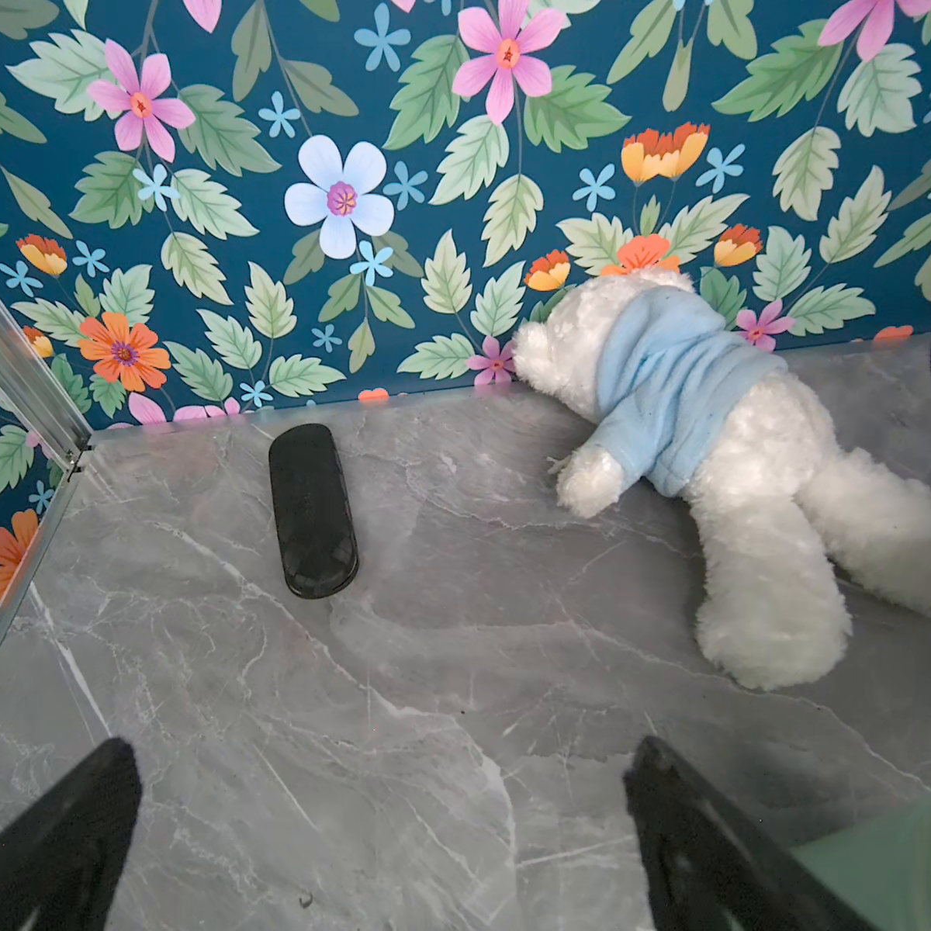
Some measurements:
Ignoring the half of the frame that the light-blue sweater at (676, 370) is missing from, which half remains to look at, right or left?
Options: left | right
right
The plush bear gets reached by a sideways scan starting at the image centre if the scan goes which way, left or right?
Options: right | left
right
Are both of these false from the camera's view: 'the plush bear is right of the gripper' and 'the gripper is left of the plush bear'?
Options: no | yes
no
